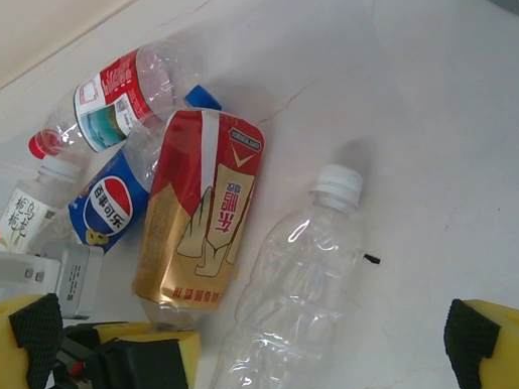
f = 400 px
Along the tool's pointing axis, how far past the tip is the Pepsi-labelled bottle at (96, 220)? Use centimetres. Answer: 21.7 cm
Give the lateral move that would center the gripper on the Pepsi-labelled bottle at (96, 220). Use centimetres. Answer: left 13.5 cm
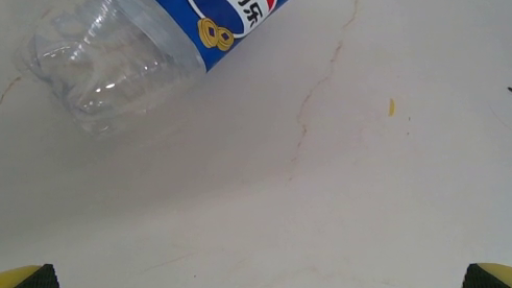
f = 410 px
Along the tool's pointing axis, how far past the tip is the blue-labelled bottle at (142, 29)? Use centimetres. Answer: 12.7 cm
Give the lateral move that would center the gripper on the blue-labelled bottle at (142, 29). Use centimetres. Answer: left 5.4 cm
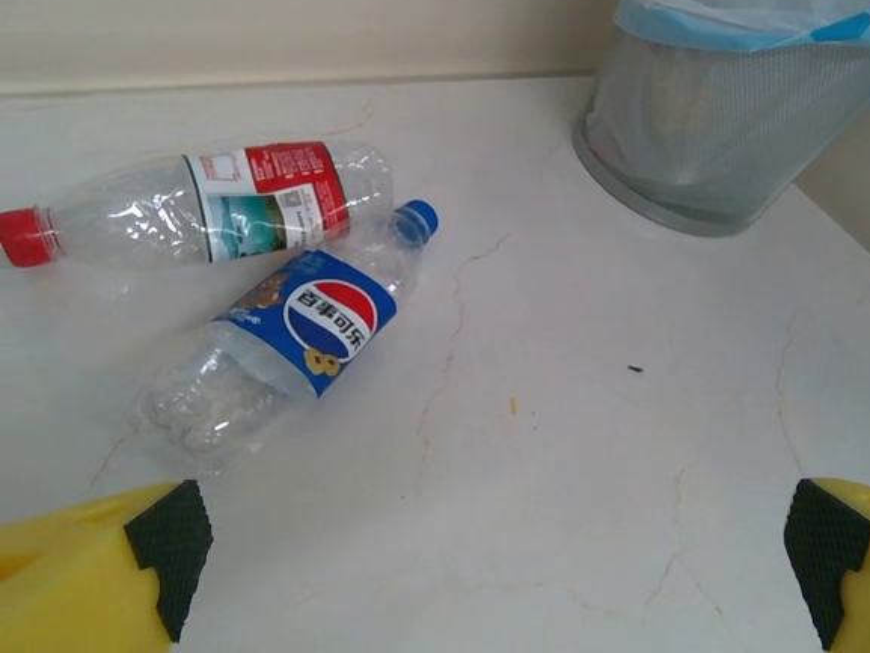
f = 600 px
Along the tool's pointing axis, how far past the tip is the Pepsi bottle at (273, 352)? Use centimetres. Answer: 18.8 cm
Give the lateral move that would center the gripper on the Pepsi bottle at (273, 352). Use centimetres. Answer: left 11.0 cm
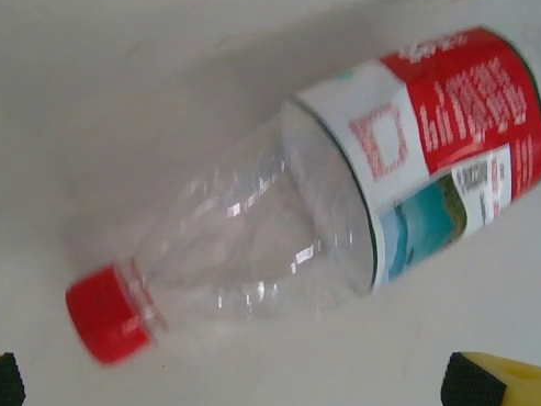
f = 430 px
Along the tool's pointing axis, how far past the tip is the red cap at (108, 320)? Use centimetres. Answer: 3.6 cm
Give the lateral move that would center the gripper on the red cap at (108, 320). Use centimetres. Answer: left 3.7 cm
